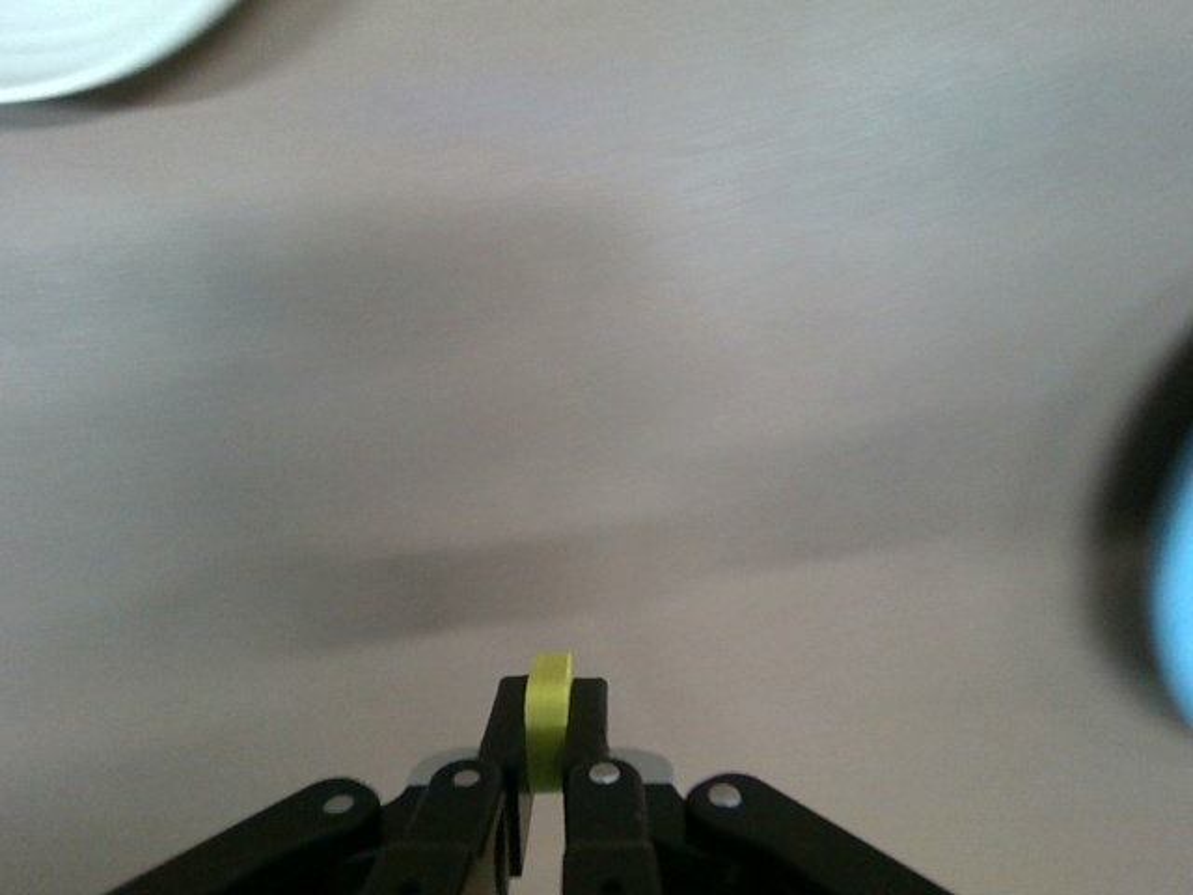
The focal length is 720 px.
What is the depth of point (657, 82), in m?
0.195
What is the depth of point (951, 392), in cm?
22.4
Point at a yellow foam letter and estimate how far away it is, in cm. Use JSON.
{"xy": [547, 720], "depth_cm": 13.7}
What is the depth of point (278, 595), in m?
0.235
